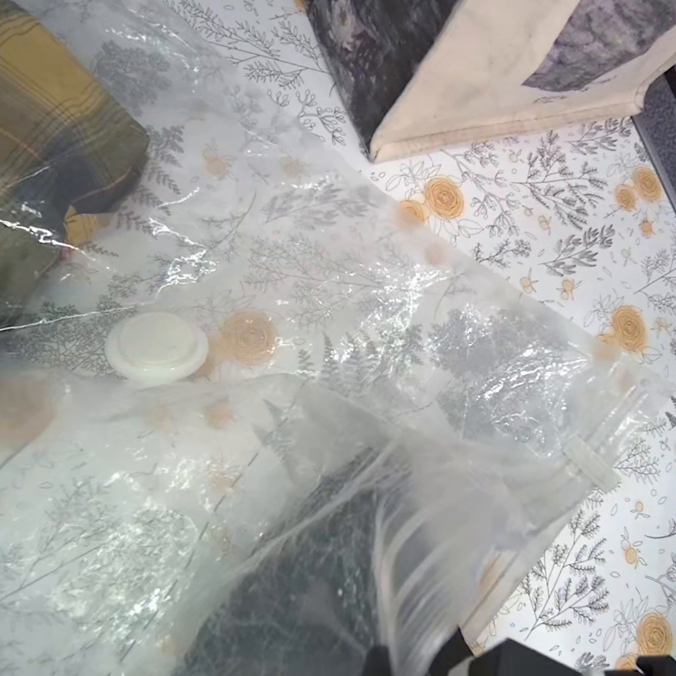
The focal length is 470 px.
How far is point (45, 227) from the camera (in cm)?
27.7
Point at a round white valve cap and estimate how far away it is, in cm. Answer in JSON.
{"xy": [156, 347], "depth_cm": 31.6}
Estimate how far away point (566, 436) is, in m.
0.41
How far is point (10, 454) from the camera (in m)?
0.28
